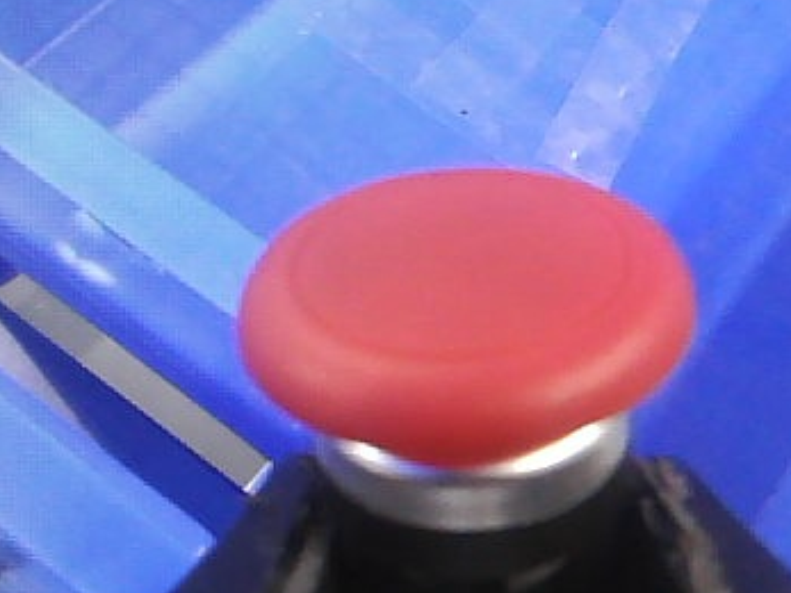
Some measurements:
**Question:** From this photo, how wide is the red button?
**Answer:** Approximately 39 mm

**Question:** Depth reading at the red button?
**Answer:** Approximately 91 mm

